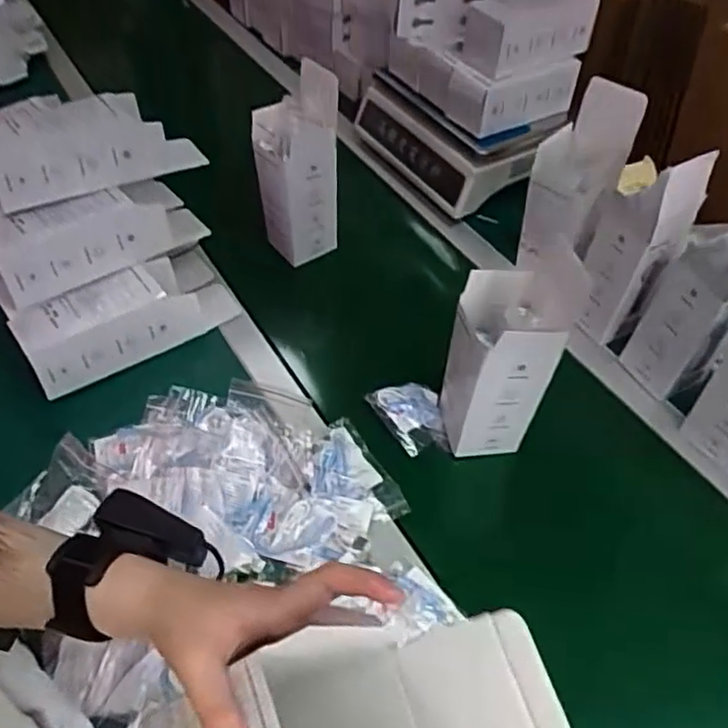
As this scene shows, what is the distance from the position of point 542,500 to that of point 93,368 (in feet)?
1.827

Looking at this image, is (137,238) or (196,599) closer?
(196,599)

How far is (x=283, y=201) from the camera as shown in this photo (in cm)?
80.8

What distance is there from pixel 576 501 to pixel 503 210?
0.415 metres

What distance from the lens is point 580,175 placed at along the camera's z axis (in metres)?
0.708

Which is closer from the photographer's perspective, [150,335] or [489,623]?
[489,623]

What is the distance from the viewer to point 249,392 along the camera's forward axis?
0.665m

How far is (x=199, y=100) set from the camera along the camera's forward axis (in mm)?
1422

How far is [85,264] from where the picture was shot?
0.723 metres

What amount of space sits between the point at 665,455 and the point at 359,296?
1.486ft

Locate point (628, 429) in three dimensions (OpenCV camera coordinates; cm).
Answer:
(30.5, 7.5, 74.3)

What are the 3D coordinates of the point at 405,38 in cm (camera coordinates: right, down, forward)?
(5.8, -45.7, 90.5)

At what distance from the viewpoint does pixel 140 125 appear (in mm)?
757

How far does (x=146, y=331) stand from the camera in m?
0.749

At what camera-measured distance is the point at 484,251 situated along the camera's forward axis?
89.9cm

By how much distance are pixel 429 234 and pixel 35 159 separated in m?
0.532

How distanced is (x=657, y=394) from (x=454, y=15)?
0.547 m

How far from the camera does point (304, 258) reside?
2.852 ft

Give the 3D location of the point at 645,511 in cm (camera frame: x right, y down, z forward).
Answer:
(32.9, 17.2, 75.5)

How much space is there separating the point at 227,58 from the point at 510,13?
72.8 centimetres

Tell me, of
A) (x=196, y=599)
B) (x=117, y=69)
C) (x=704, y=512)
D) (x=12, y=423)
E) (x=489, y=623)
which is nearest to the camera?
(x=489, y=623)

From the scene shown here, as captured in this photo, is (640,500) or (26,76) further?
(26,76)

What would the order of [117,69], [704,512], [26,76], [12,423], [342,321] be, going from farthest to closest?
[117,69]
[26,76]
[342,321]
[704,512]
[12,423]
